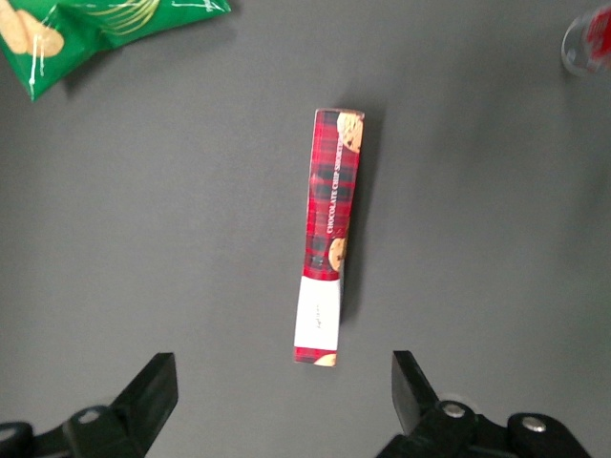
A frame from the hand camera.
Range to the long slim dark-red cookie box near column 327, row 236? Don't use digits.
Thirty-two centimetres.

Let me know the depth of point column 557, row 140. Don't use digits.
Thirty-seven centimetres.

Measure the long slim dark-red cookie box near column 327, row 236 to point column 527, row 418, straight line. Don't use digits.
Twenty-three centimetres.

Depth of point column 438, row 368 from the viewer? Don't use digits.
Forty-four centimetres.

